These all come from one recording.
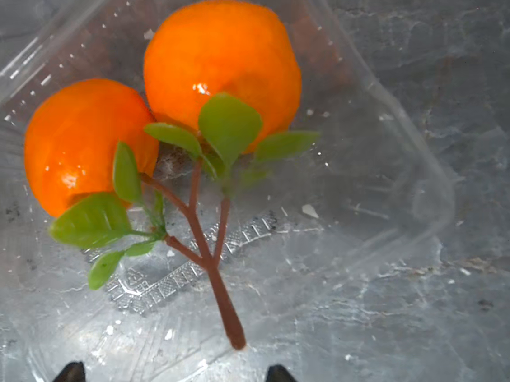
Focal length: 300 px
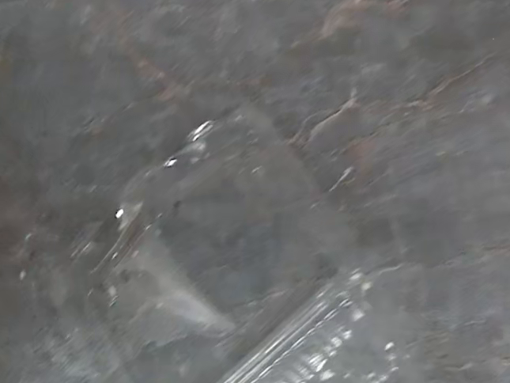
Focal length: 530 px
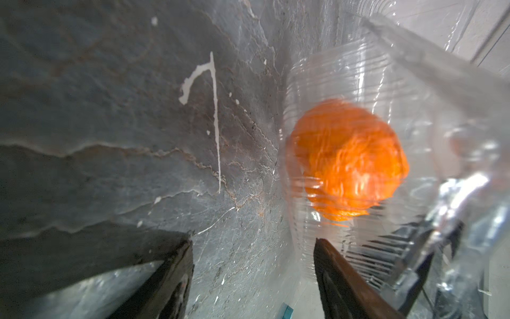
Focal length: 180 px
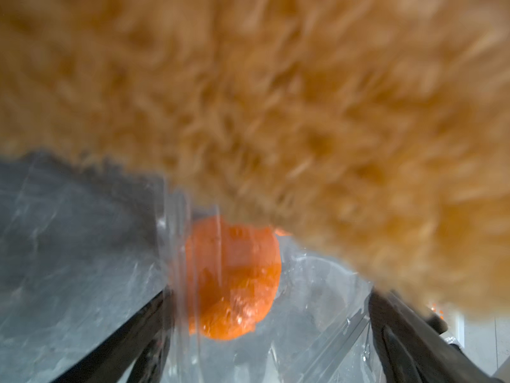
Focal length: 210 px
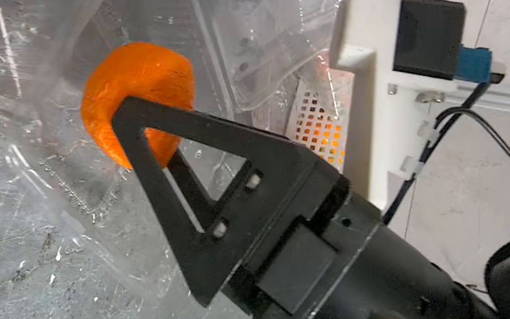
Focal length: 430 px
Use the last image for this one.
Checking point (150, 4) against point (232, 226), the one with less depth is point (232, 226).
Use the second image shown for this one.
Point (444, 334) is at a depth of 268 mm.
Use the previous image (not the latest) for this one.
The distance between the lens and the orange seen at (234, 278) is 114 mm.
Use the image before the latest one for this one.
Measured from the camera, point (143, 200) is 122 mm away.
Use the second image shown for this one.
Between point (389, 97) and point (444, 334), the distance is 135 mm.
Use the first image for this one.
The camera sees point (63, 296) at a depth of 162 mm.
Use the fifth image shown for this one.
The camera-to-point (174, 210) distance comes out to 176 mm.
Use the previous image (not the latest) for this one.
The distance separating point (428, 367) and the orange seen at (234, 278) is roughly 82 mm.
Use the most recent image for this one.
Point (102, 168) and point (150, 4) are 109 mm apart.
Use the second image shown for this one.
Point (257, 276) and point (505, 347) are 150 mm apart.
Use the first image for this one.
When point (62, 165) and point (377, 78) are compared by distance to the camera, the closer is point (62, 165).
